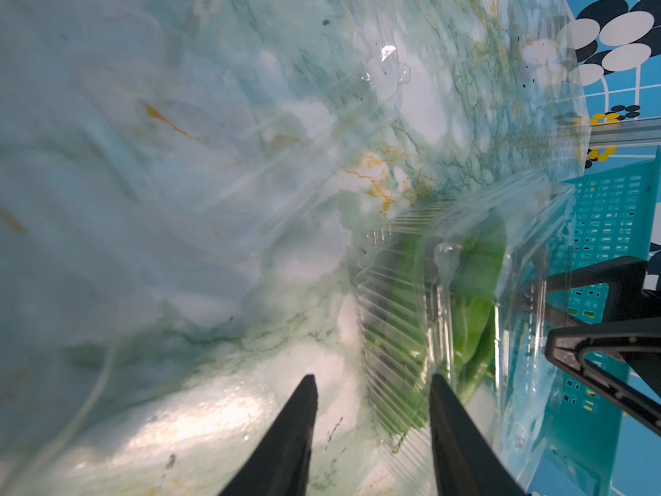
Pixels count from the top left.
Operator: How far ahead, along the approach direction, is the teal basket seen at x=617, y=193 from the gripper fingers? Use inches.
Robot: 9.3 in.
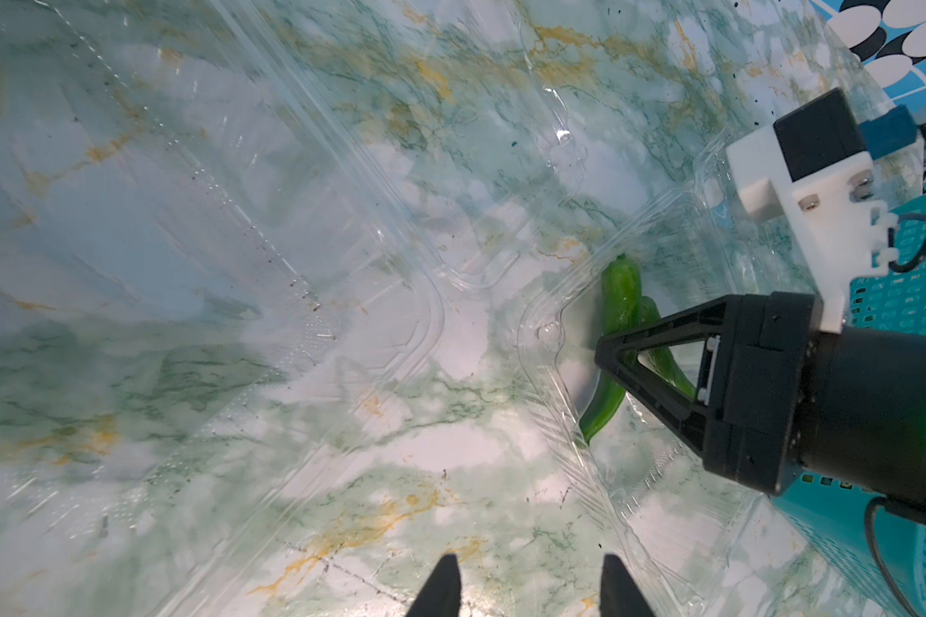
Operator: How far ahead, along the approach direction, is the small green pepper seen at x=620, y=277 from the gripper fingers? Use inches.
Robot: 6.7 in.
